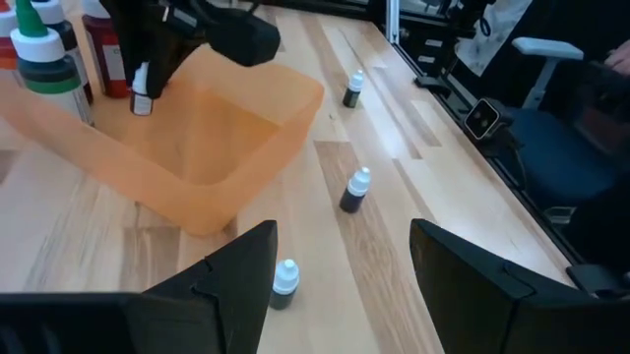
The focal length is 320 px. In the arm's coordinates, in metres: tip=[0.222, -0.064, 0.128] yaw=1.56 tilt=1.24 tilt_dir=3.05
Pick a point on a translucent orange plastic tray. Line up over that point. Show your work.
Translucent orange plastic tray: at (191, 157)
Where the gripper would land: below the picture
Offset right in the picture: about -0.109 m
Offset up in the picture: about 0.181 m
Picture right, in the arm's axes = (cos(yaw), sin(yaw)) = (cos(1.56), sin(1.56)) = (0.011, 1.000)
Picture up, in the arm's axes = (-sin(yaw), cos(yaw)) = (-1.000, 0.011)
Move = offset right * picture right + offset up * picture up = -0.109 * (0.011, 1.000) + 0.181 * (-1.000, 0.011) = (-0.182, -0.107) m
Target = tip + move = (0.222, -0.064) + (-0.182, -0.107) = (0.040, -0.171) m
Distance to move = sqrt((-0.182)^2 + (-0.107)^2) = 0.211 m
Lined up to begin with (within 0.02 m)? 0.211 >= 0.02, so no
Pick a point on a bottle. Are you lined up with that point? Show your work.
Bottle: at (46, 68)
Where the gripper would land: below the picture
Offset right in the picture: about -0.203 m
Offset up in the picture: about 0.157 m
Picture right, in the arm's axes = (cos(yaw), sin(yaw)) = (cos(1.56), sin(1.56)) = (0.011, 1.000)
Picture up, in the arm's axes = (-sin(yaw), cos(yaw)) = (-1.000, 0.011)
Move = offset right * picture right + offset up * picture up = -0.203 * (0.011, 1.000) + 0.157 * (-1.000, 0.011) = (-0.159, -0.201) m
Target = tip + move = (0.222, -0.064) + (-0.159, -0.201) = (0.063, -0.265) m
Distance to move = sqrt((-0.159)^2 + (-0.201)^2) = 0.256 m
Lined up (within 0.02 m)? 0.256 >= 0.02, so no
